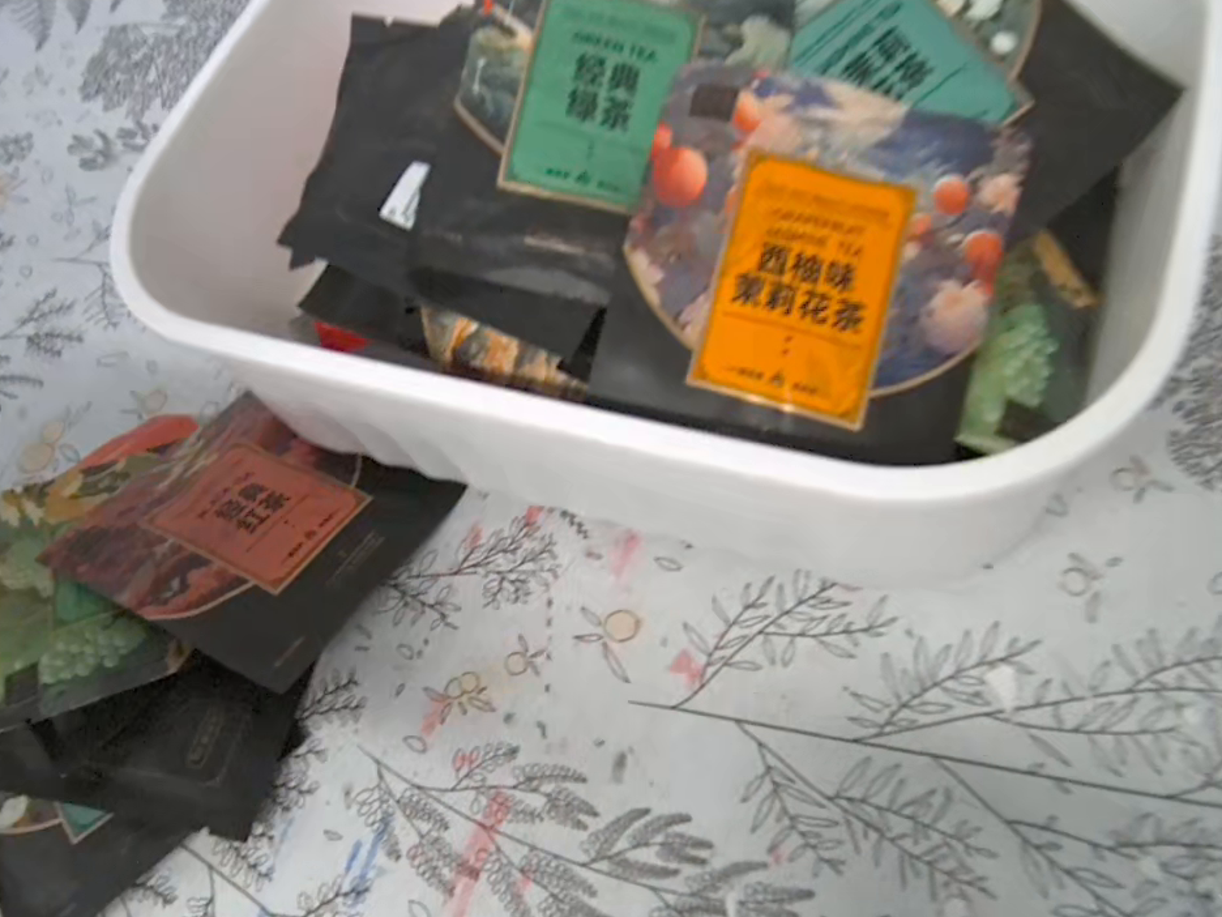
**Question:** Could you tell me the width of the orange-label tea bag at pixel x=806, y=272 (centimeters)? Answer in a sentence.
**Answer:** Width-wise, the orange-label tea bag at pixel x=806, y=272 comes in at 3.6 cm.

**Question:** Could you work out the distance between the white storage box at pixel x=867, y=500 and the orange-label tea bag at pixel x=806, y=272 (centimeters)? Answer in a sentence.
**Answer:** The distance of the white storage box at pixel x=867, y=500 from the orange-label tea bag at pixel x=806, y=272 is about 6.2 cm.

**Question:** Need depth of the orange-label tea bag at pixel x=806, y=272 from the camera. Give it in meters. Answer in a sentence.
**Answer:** The range from the camera to the orange-label tea bag at pixel x=806, y=272 is 0.187 m.

